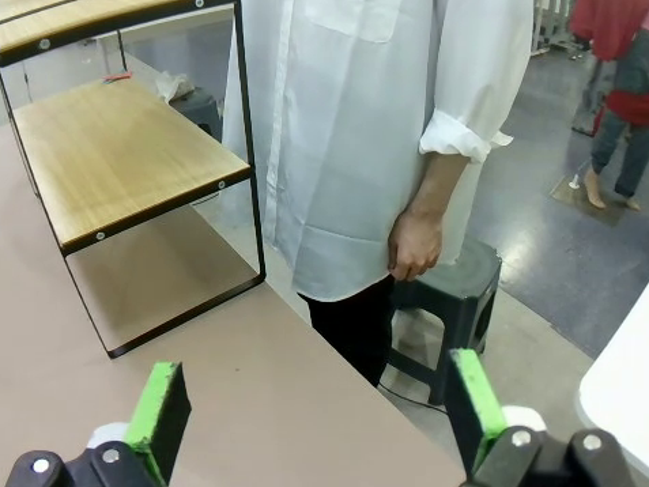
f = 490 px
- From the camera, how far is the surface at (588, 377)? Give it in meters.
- ~0.476m.
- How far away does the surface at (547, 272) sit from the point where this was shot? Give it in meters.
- ~1.796m.
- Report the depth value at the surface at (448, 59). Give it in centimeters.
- ~53.6cm.
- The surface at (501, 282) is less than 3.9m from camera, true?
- Yep.
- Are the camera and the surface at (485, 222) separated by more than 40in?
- Yep.
